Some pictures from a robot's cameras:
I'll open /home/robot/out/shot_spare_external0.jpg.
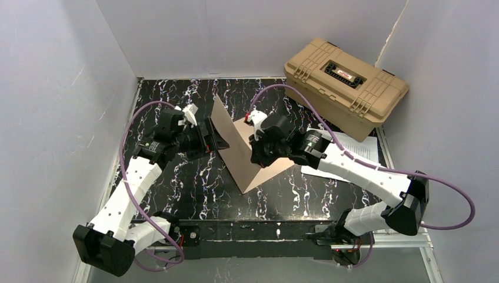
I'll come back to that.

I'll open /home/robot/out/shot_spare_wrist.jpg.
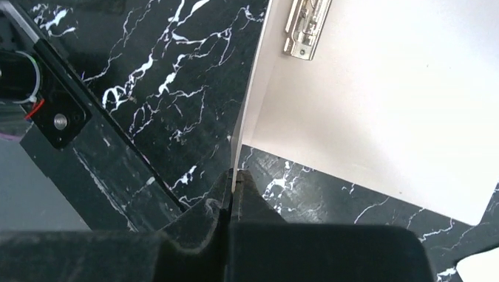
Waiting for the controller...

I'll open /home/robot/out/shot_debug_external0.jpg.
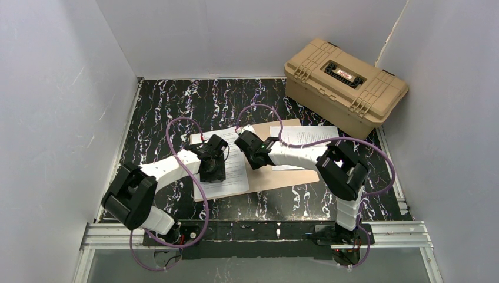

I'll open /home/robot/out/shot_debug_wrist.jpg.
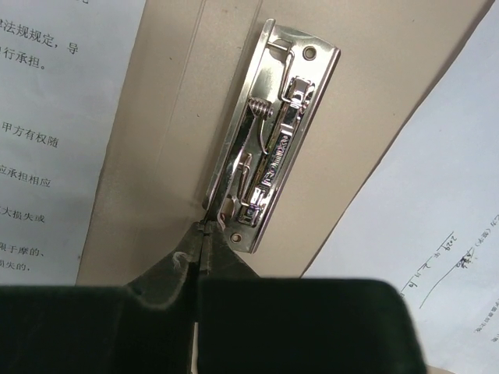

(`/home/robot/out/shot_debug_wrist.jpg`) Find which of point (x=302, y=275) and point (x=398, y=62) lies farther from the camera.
point (x=302, y=275)
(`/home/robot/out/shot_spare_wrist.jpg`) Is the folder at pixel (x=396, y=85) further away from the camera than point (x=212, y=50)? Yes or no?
no
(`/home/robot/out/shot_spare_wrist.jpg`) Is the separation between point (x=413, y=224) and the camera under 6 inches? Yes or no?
no
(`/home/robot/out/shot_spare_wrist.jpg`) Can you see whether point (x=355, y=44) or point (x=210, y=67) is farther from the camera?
point (x=210, y=67)
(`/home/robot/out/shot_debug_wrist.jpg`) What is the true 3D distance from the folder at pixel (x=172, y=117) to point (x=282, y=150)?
1.9 inches
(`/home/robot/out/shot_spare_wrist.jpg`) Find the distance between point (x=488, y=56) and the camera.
11.1 inches
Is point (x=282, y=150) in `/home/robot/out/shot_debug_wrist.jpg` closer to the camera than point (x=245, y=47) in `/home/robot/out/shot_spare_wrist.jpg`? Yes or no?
yes
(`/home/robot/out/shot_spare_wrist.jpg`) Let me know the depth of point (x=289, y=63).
12.7 inches
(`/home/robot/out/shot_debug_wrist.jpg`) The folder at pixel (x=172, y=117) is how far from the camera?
5.3 inches
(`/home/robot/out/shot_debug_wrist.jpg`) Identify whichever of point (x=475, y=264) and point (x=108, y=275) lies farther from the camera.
point (x=475, y=264)
